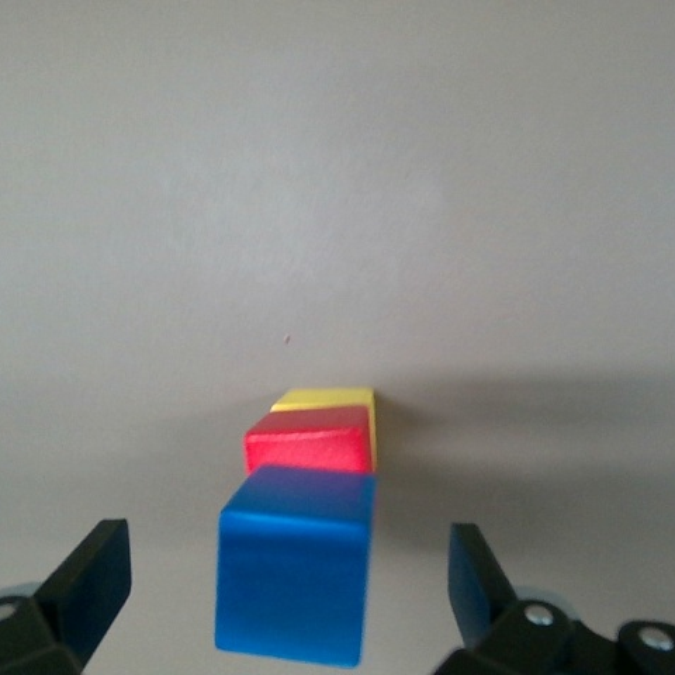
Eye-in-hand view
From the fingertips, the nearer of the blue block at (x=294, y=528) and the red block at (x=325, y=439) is the blue block.
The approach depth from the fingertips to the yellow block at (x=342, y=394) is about 0.138 m.
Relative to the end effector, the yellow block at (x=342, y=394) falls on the right.
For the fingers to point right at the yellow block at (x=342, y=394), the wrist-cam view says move up.
